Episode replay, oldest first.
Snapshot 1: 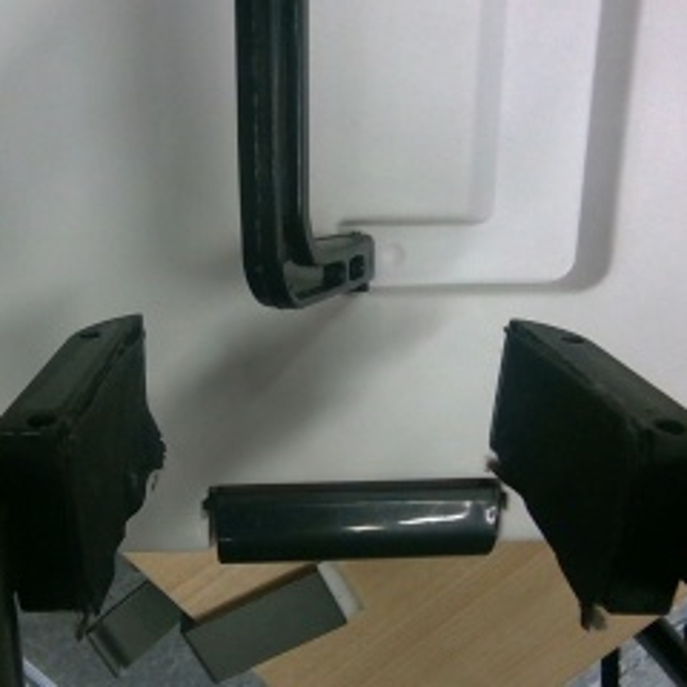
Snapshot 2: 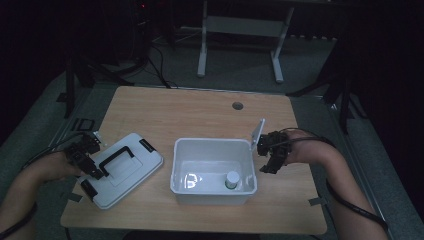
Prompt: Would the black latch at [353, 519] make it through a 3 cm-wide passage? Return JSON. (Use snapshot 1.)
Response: {"estimate": true}

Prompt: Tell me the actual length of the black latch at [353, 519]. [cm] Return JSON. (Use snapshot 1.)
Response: {"estimate_cm": 6.9}

